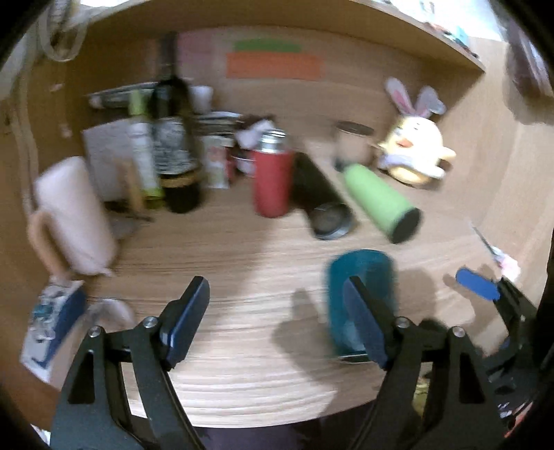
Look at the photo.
the black bottle at column 320, row 204 observed depth: 26.9 cm
upright red flask position in the image: column 272, row 178
pixel of the yellow plush chick: column 414, row 145
